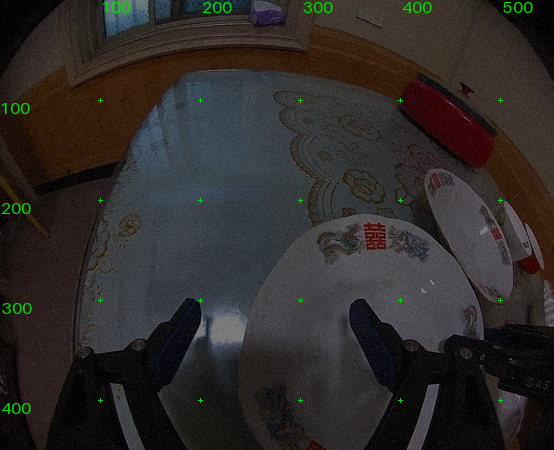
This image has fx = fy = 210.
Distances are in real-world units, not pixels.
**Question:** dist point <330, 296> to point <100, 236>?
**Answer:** 20.2 cm

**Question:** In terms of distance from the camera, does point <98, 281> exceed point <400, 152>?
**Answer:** No

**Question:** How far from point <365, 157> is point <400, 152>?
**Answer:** 9.8 cm

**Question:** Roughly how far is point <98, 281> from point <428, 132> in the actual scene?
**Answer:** 64.3 cm

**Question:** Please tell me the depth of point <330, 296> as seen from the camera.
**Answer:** 13.2 cm

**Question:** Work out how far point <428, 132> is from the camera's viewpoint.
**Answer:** 36.6 cm

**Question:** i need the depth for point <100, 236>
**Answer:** 14.7 cm

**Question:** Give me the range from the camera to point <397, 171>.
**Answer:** 25.3 cm

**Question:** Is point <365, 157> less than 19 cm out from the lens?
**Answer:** No

